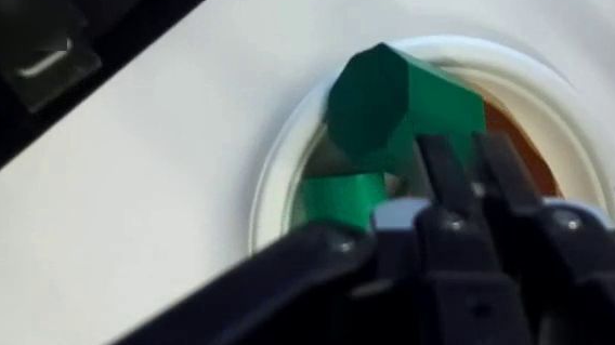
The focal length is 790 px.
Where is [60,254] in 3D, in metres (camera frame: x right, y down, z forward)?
(-0.086, 0.028, 0.280)

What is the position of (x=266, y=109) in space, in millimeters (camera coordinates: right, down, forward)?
(-15, -24, 298)

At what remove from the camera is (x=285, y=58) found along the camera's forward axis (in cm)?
30.0

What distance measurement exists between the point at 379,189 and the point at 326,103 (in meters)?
0.036

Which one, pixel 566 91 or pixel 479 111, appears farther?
pixel 566 91

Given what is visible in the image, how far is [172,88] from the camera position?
0.290 metres

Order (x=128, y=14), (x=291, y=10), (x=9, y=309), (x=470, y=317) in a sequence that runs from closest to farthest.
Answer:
(x=470, y=317), (x=9, y=309), (x=291, y=10), (x=128, y=14)

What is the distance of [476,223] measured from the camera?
0.130m

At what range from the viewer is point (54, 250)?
27.9cm

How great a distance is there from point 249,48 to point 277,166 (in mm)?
48

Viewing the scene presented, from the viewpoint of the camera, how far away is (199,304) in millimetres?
107

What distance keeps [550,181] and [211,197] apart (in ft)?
0.428

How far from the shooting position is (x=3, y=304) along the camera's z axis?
27.6 cm

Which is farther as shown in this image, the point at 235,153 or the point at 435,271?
the point at 235,153

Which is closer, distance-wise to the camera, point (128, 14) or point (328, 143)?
point (328, 143)

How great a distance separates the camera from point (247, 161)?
29.6 cm

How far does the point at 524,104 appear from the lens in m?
0.311

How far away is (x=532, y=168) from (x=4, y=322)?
0.199 m

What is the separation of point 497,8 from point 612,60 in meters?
0.056

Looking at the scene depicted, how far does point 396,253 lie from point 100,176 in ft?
0.584

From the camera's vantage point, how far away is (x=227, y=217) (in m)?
0.293

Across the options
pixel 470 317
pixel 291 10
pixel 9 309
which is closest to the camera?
pixel 470 317

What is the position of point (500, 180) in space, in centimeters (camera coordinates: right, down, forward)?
(3.5, 0.1, 14.5)
